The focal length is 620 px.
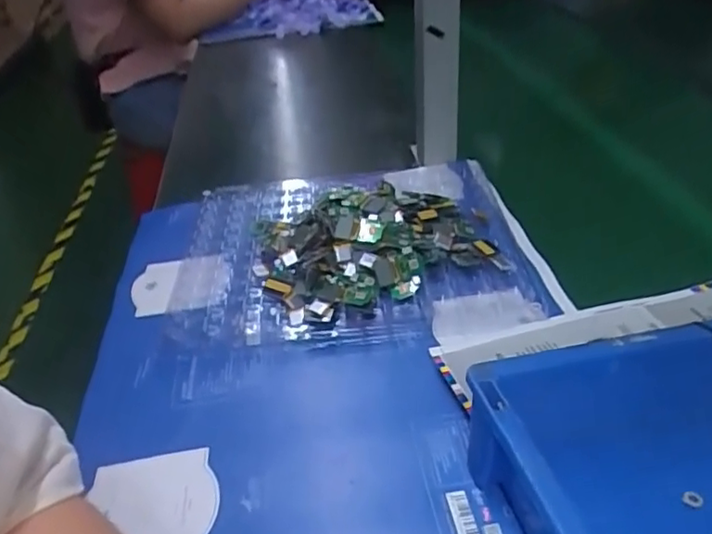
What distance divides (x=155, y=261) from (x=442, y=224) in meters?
0.272

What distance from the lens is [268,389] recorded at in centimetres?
43.5

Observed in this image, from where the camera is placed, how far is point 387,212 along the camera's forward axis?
0.545 m

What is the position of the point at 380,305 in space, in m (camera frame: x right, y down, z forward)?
(0.019, 0.030, 0.479)

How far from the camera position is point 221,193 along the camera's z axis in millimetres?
671

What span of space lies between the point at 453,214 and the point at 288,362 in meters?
0.225

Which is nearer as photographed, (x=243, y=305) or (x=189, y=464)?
(x=189, y=464)

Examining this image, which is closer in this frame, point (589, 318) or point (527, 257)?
point (589, 318)

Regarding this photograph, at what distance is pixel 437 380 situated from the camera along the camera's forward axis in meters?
0.416

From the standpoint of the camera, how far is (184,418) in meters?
0.437

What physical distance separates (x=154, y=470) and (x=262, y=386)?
90 mm

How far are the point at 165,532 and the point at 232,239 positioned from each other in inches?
11.61

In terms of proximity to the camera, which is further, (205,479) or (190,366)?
(190,366)

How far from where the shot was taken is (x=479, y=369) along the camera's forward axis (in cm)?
33.5

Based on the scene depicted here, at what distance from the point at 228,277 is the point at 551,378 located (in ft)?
0.988

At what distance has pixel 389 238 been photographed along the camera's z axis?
0.519 meters

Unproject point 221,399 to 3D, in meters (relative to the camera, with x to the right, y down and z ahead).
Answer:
(-0.094, 0.092, 0.433)

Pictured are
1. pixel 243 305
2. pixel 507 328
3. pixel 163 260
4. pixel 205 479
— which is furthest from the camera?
pixel 163 260

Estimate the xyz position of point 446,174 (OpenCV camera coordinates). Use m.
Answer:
(0.098, -0.100, 0.669)

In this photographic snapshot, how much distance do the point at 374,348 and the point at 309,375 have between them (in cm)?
5.3

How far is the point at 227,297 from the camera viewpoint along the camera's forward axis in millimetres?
511

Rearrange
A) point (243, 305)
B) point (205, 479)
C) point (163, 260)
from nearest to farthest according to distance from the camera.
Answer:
point (205, 479) → point (243, 305) → point (163, 260)

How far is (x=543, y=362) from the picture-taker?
1.120 ft
